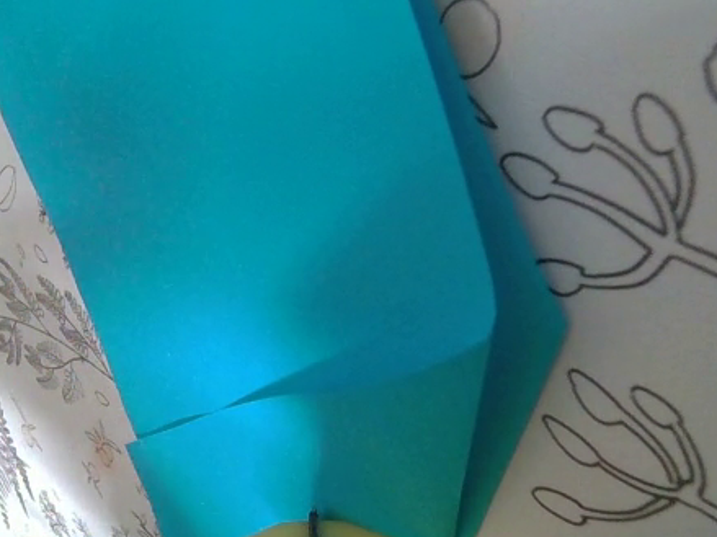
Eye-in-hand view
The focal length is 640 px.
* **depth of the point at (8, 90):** 123 millimetres
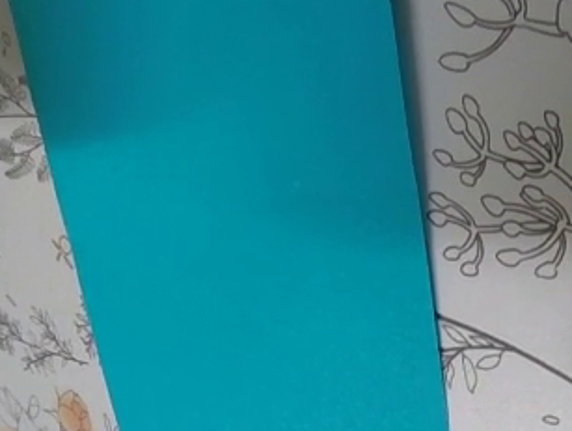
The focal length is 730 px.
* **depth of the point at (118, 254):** 183 millimetres
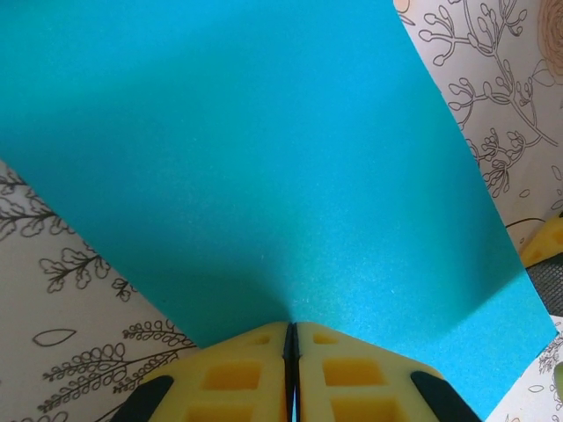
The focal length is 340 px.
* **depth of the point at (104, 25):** 64 millimetres
